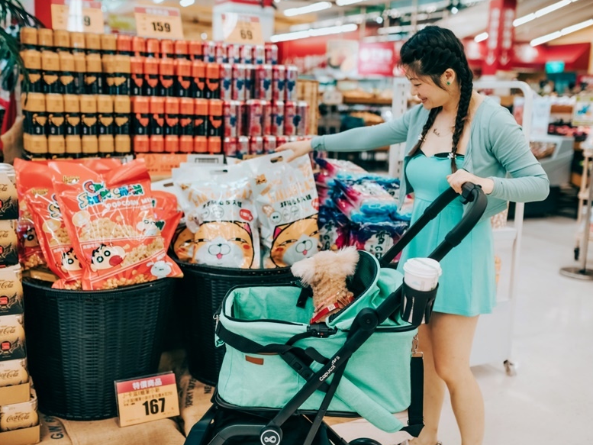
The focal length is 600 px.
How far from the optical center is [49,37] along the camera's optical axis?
332cm

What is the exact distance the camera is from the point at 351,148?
2456 millimetres

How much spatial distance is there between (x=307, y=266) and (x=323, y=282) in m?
0.07

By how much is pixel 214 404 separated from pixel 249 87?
2675 mm

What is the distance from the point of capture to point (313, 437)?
5.16 ft

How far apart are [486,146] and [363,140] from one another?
0.57 meters

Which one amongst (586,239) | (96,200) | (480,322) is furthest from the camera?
(586,239)

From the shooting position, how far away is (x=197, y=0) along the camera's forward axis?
21.2 metres

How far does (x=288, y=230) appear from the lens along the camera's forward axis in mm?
2527

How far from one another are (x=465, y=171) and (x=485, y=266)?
45 centimetres

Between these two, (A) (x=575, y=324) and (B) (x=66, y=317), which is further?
(A) (x=575, y=324)

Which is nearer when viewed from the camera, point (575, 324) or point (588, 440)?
point (588, 440)

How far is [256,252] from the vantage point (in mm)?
2519

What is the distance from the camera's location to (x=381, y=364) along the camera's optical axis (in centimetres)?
158

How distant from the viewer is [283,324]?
1.52 metres

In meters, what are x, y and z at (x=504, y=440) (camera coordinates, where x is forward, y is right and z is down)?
(2.66, 0.92, 0.97)

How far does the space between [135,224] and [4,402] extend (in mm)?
760

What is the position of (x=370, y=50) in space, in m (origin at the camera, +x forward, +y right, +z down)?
(14.65, 1.80, -4.17)

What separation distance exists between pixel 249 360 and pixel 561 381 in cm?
241

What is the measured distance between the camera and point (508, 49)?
14.0 meters

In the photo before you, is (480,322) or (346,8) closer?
(480,322)

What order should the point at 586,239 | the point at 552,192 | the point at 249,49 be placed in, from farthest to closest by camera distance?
the point at 552,192, the point at 586,239, the point at 249,49

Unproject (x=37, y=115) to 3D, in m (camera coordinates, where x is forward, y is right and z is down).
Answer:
(3.31, -1.42, -0.59)
